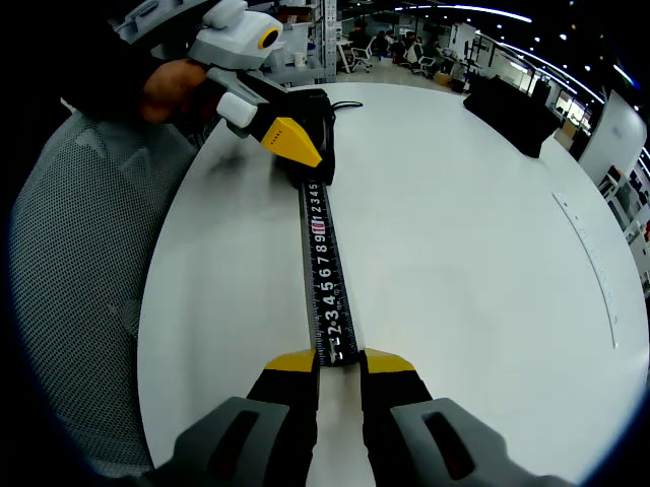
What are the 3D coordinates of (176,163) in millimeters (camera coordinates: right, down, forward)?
(-229, -124, 235)

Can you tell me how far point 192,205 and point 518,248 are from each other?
358 mm

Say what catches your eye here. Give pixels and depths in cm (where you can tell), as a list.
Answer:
- blade (322,275): 13.7 cm
- case (310,107): 15.4 cm
- mesh chair (80,255)

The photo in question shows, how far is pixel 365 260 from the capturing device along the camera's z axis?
161 mm

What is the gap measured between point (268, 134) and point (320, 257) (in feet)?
0.35

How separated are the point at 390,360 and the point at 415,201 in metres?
0.15

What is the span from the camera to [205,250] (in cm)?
17.0

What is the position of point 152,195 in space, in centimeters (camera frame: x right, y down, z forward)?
(-23.0, -6.8, 19.7)

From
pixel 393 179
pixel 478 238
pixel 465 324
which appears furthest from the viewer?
pixel 393 179

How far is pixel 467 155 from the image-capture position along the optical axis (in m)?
0.25

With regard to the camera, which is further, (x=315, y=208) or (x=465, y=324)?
(x=315, y=208)

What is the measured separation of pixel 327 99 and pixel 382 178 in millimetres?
97

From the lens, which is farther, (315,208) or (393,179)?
(393,179)

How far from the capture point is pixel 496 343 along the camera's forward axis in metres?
0.12

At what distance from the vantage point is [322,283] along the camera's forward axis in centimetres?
13.5

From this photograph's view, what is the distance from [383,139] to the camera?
0.848ft

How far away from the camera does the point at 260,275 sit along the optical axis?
0.16 metres

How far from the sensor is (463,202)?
195 millimetres
